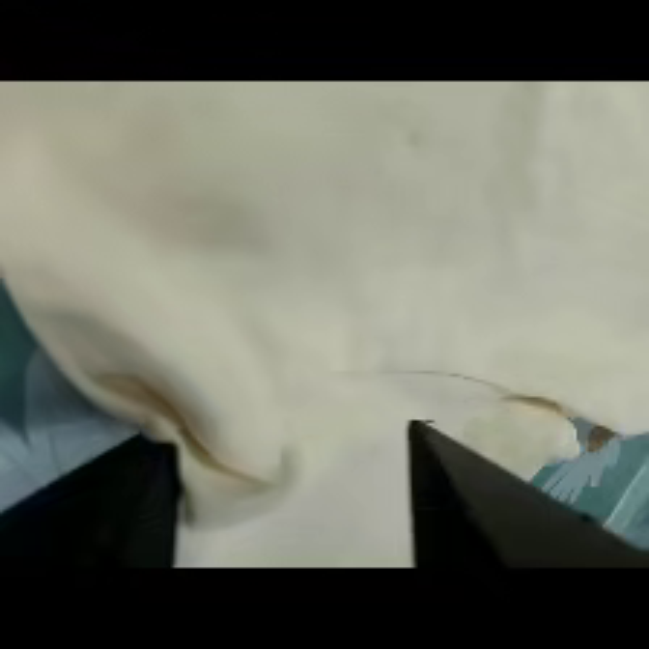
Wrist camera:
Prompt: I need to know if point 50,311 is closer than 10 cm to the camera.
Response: No

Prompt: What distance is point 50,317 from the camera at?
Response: About 13.3 cm

